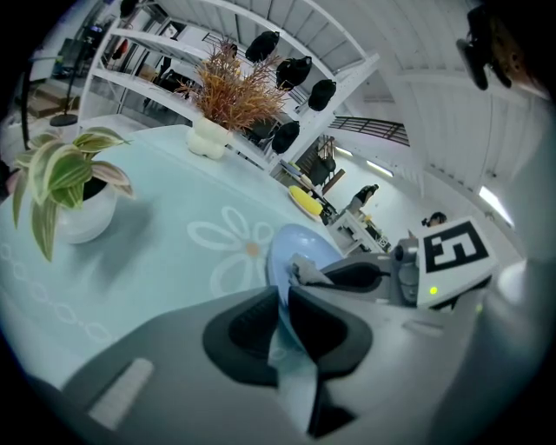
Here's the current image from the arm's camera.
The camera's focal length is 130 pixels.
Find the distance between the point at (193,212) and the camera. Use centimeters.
I'd say 14.6 centimeters.
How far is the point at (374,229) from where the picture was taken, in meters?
About 1.248 meters.
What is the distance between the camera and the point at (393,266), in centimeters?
That's 11.9 centimeters.
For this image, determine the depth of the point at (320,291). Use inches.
Looks like 3.7 inches.
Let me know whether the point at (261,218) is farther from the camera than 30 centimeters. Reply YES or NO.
NO
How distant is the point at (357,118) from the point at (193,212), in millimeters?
That's roughly 6397 millimeters.
